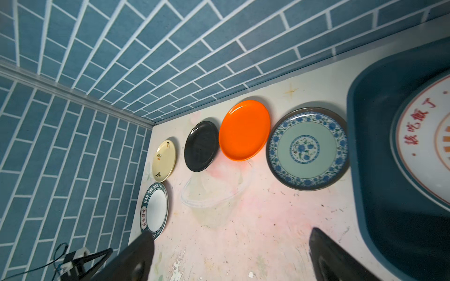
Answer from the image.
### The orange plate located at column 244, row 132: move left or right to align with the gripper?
left

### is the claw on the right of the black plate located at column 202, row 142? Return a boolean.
true

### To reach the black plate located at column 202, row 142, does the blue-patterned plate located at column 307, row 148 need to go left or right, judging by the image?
left

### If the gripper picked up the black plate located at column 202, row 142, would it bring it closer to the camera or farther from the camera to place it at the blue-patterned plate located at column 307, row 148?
closer

